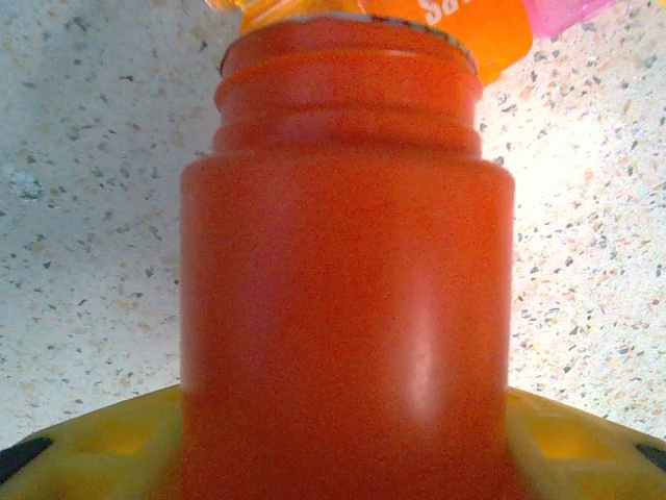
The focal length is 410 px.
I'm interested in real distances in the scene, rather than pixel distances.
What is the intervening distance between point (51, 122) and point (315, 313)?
0.336ft

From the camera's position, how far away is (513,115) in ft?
0.388

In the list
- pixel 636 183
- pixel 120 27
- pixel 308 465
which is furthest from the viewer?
pixel 636 183

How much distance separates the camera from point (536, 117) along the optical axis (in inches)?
4.69

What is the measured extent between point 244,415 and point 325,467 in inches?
0.48

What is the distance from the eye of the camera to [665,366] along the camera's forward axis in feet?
0.529

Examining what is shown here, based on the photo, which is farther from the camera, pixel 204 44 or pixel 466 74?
pixel 204 44

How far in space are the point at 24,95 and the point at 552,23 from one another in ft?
0.429

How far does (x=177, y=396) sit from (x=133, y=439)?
0.010 m

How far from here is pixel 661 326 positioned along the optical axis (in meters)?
0.153

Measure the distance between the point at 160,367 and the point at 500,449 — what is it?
0.383ft

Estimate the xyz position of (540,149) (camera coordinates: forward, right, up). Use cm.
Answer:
(12.3, 6.3, 3.1)

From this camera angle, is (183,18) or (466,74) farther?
(183,18)

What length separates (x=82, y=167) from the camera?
0.369ft

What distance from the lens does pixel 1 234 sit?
4.62 inches

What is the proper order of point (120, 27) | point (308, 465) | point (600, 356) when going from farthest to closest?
point (600, 356) → point (120, 27) → point (308, 465)

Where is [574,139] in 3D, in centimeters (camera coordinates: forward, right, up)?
(12.3, 7.4, 3.4)

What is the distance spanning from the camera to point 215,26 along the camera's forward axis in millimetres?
103

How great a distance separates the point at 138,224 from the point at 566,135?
132 millimetres

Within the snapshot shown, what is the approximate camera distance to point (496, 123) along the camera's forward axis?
0.119 metres

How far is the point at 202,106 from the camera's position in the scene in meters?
0.109

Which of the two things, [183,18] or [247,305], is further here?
[183,18]

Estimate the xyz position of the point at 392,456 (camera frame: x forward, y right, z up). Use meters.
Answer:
(0.051, 0.008, -0.026)
